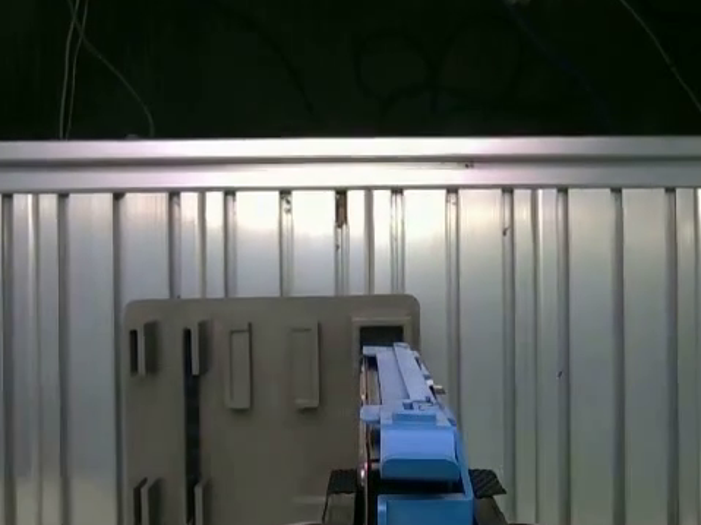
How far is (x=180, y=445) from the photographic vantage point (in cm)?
40.7

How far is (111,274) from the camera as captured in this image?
42.1 cm

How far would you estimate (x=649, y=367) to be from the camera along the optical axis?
0.41 metres

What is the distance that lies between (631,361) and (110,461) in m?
0.38

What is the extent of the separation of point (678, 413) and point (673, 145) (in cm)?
19.5

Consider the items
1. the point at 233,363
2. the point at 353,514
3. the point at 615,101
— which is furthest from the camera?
the point at 615,101

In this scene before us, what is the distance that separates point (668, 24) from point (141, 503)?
1.38 metres

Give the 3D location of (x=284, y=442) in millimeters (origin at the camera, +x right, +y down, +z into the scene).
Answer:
(-46, 126, 405)

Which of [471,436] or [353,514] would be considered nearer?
[353,514]

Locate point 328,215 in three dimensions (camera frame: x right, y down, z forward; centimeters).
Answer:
(-1.5, -3.3, 41.9)

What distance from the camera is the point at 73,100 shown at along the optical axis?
1.29m

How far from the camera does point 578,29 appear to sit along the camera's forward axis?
1.25 meters

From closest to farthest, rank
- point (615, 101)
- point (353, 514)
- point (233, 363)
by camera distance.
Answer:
1. point (353, 514)
2. point (233, 363)
3. point (615, 101)

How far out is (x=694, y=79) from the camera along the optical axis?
1.25m

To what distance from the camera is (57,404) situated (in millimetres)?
420

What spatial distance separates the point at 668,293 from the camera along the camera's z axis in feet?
1.35

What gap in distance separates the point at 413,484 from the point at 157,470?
32.9 centimetres

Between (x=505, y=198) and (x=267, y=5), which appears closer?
(x=505, y=198)

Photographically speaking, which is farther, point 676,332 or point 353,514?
point 676,332

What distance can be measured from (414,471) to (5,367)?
39.4 centimetres

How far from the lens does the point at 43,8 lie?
1.29m

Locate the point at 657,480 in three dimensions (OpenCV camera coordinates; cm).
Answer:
(22.4, 15.9, 40.9)

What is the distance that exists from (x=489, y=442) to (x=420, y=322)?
0.327ft
